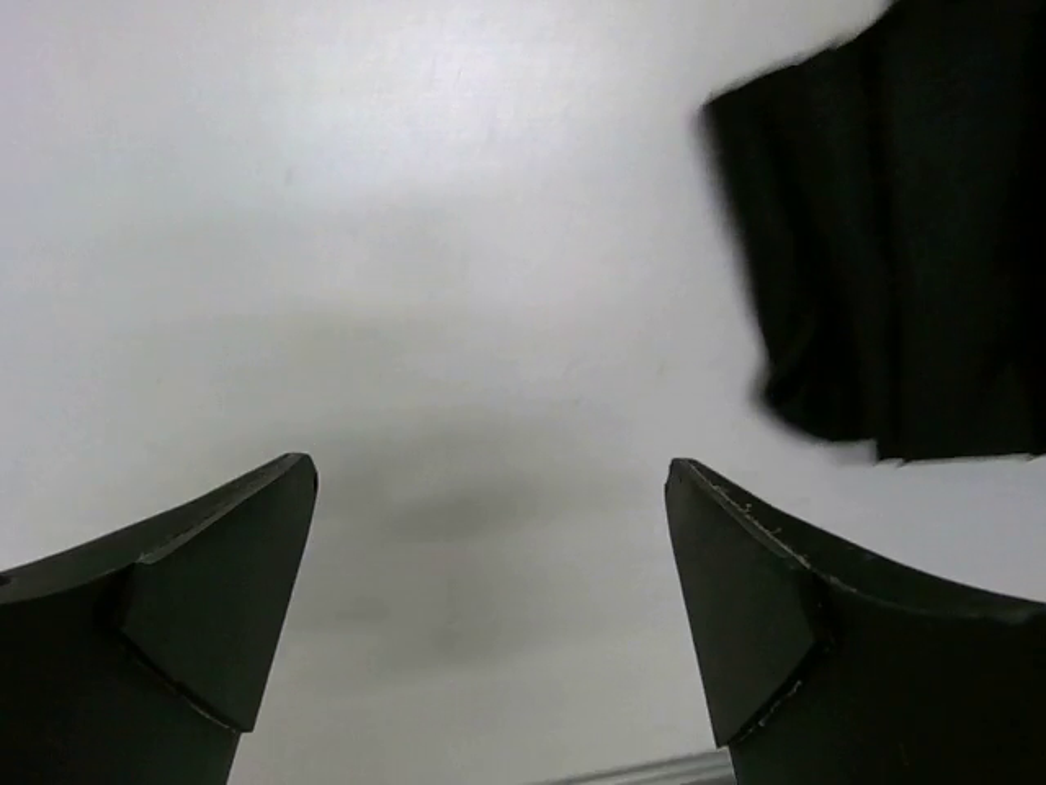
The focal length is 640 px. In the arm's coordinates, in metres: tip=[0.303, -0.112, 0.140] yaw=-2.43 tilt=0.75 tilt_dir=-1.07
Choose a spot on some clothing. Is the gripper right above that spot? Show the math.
Clothing: pixel (896, 246)
Where the gripper would land: (443, 394)
Gap right in the image ≈ 0.185 m
Gap up in the image ≈ 0.063 m
Image right, in the arm's axes = (cos(yaw), sin(yaw)) = (cos(-2.43), sin(-2.43)) = (-0.757, -0.653)
Image up, in the arm's axes = (-sin(yaw), cos(yaw)) = (0.653, -0.757)
Move = gap right * image right + gap up * image up = 0.185 * (-0.757, -0.653) + 0.063 * (0.653, -0.757) = (-0.099, -0.168) m
Target = tip + move = (0.303, -0.112) + (-0.099, -0.168) = (0.204, -0.280) m
Length of the move = sqrt((-0.099)^2 + (-0.168)^2) = 0.195 m
Lined up (within 0.02 m)? 0.195 >= 0.02, so no
